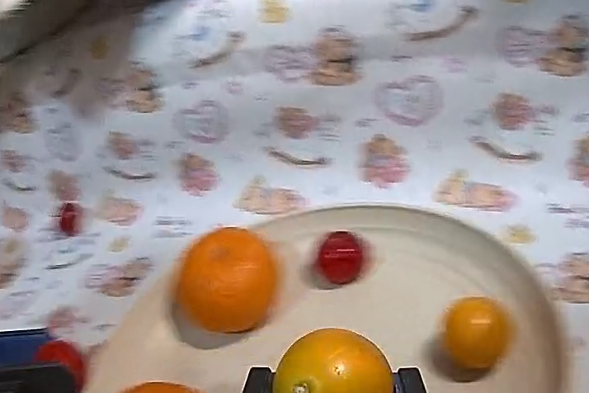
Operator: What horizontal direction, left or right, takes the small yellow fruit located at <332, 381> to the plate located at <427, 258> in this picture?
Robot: right
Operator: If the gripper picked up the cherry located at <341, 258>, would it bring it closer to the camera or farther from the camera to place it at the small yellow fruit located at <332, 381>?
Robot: closer
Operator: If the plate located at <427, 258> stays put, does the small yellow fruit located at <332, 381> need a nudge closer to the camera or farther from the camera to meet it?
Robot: farther
